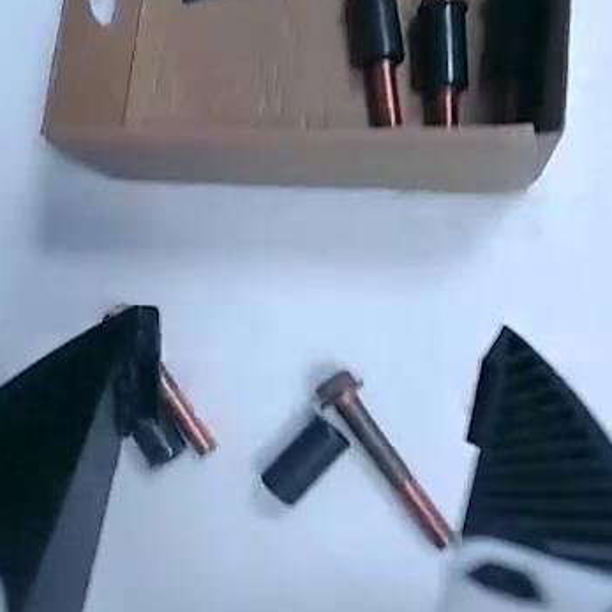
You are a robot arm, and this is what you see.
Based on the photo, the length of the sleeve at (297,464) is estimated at 3.6 cm.
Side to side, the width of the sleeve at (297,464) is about 1.6 cm.
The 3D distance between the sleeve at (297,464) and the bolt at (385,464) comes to 3.3 cm.
